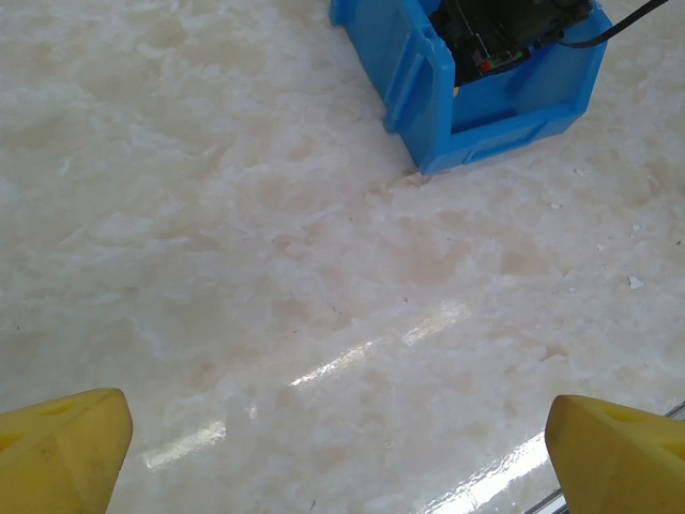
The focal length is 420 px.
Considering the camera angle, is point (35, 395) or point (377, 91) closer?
point (35, 395)

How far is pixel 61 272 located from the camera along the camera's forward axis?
1.046ft

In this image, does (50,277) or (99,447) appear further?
(50,277)

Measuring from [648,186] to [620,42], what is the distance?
7.35 inches

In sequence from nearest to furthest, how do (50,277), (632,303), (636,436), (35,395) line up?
(636,436) < (35,395) < (50,277) < (632,303)

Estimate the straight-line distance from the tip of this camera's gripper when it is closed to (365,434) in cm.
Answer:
23.6

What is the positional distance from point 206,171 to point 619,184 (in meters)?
0.394

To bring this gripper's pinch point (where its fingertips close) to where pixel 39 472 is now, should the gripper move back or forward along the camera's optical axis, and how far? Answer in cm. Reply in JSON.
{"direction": "back", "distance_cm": 2.8}

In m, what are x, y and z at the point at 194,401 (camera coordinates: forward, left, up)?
(0.302, 0.102, -0.101)

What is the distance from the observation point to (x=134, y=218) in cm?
33.9

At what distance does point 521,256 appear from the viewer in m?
0.372

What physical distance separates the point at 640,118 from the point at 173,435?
53.7 centimetres

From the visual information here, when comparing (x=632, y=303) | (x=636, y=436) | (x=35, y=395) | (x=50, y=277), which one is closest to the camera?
(x=636, y=436)

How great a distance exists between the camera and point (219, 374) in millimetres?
310

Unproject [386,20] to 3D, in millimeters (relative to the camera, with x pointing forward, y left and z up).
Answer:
(337, -42, 193)

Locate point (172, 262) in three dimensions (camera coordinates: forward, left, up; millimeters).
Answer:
(332, 128, -2)

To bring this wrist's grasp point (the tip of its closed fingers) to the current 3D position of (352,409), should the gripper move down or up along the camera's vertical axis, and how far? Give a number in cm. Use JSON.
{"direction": "down", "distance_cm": 7.7}

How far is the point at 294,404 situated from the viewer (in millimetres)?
310

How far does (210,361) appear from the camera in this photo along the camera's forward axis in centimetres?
31.2

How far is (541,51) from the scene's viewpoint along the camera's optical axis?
1.221 feet

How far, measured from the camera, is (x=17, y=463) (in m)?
0.061

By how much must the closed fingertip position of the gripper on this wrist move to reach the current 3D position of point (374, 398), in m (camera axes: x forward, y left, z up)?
(0.224, -0.028, -0.070)

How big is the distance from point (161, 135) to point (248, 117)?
78 mm

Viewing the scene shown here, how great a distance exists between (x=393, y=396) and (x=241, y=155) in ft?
0.781

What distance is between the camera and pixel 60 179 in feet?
1.123

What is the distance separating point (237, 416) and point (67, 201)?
0.218 m

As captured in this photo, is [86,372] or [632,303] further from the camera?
[632,303]
